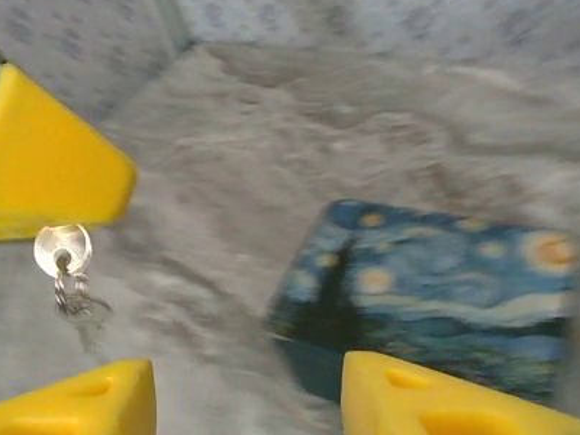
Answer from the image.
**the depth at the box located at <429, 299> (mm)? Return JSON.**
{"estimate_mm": 366}

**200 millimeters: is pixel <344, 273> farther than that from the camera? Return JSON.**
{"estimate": true}

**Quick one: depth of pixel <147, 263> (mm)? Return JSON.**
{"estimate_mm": 564}

